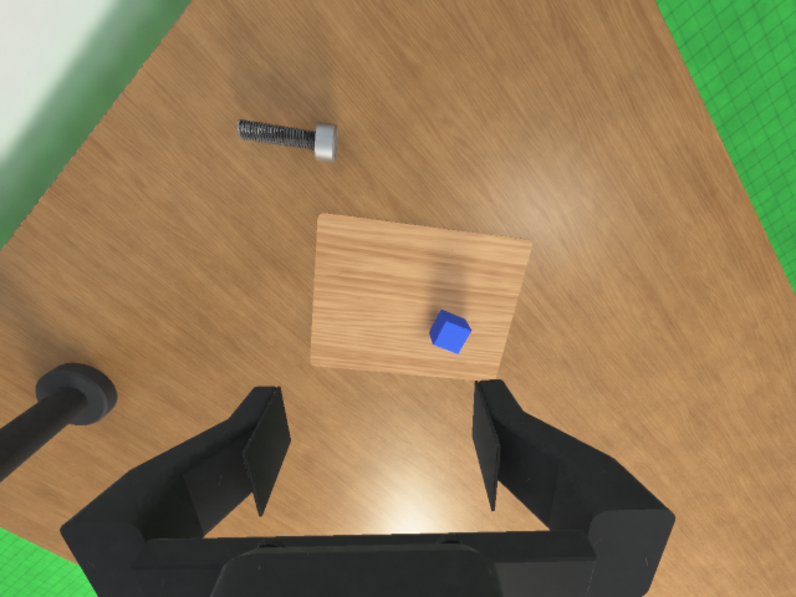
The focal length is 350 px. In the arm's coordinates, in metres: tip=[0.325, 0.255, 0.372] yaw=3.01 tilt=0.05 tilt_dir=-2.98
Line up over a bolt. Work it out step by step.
Bolt: at (294, 137)
Where the gripper would land: (380, 235)
Gap right in the picture ≈ -0.083 m
Gap up in the picture ≈ 0.111 m
Picture right, in the arm's axes = (cos(yaw), sin(yaw)) = (cos(3.01), sin(3.01)) = (-0.991, 0.131)
Picture up, in the arm's axes = (-sin(yaw), cos(yaw)) = (-0.131, -0.991)
Move = gap right × picture right + gap up × picture up = -0.083 × (-0.991, 0.131) + 0.111 × (-0.131, -0.991) = (0.068, -0.121) m
New position = tip + move = (0.325, 0.255) + (0.068, -0.121) = (0.393, 0.134) m
Length of the move = √(0.068² + (-0.121)²) = 0.139 m
Lined up before the move (within 0.02 m)? 0.139 ≥ 0.02, so no
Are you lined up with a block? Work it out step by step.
Block: at (449, 331)
Where the gripper would land: (380, 235)
Gap right in the picture ≈ 0.081 m
Gap up in the picture ≈ -0.117 m
Picture right, in the arm's axes = (cos(yaw), sin(yaw)) = (cos(3.01), sin(3.01)) = (-0.991, 0.131)
Picture up, in the arm's axes = (-sin(yaw), cos(yaw)) = (-0.131, -0.991)
Move = gap right × picture right + gap up × picture up = 0.081 × (-0.991, 0.131) + (-0.117) × (-0.131, -0.991) = (-0.065, 0.127) m
New position = tip + move = (0.325, 0.255) + (-0.065, 0.127) = (0.260, 0.382) m
Length of the move = √((-0.065)² + 0.127²) = 0.143 m
Lined up (within 0.02 m)? 0.143 ≥ 0.02, so no
